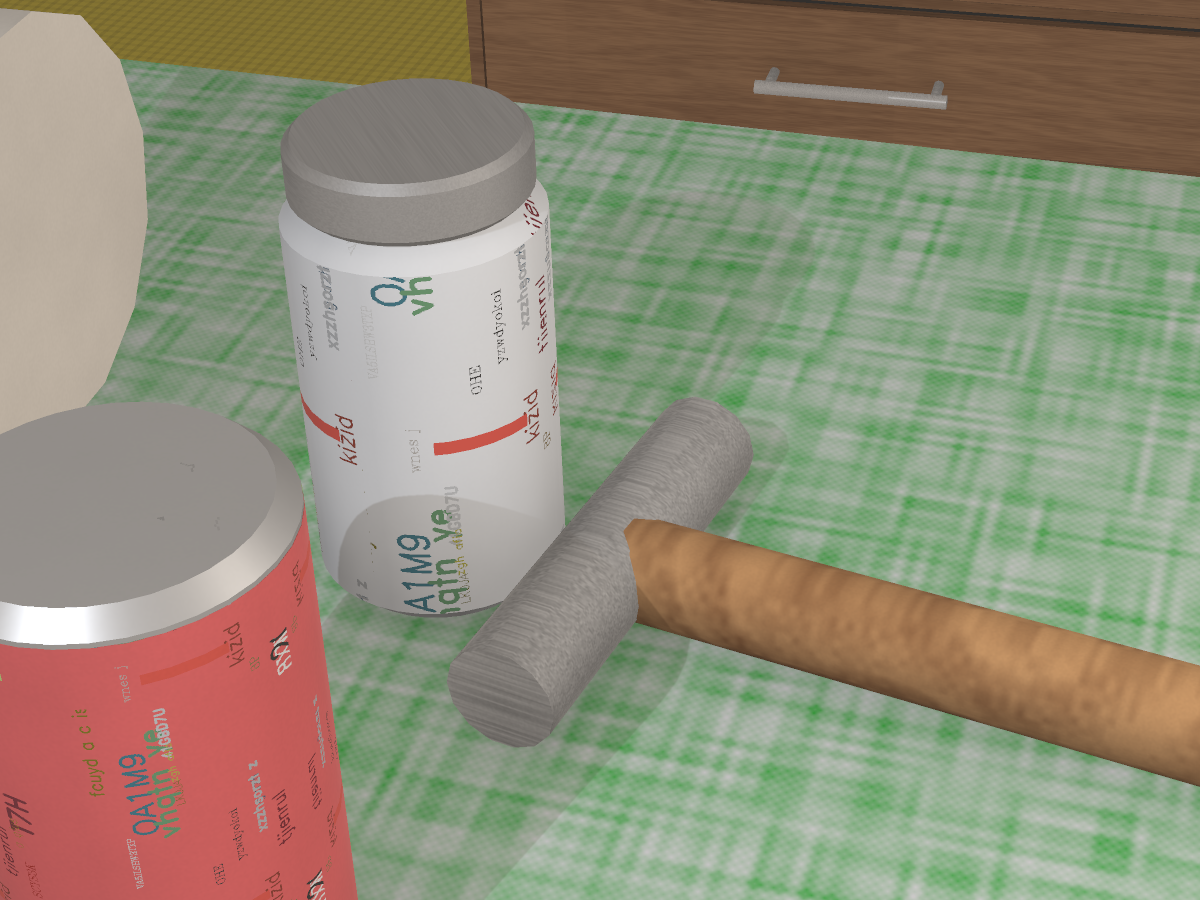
Nearer to camera: the jar @ <424, 341>, or the surface at <1143, 155>?
The jar @ <424, 341>.
How far into the scene is the hammer @ <796, 620>, counting from the camera? No need to be exact.
49 cm.
How far back is the surface at <39, 409> relative to the surface at <281, 478>, as seen by the camera? No need to be exact.
9 cm.
Depth to the surface at <710, 585>, please. No need to be exact.
50 cm.
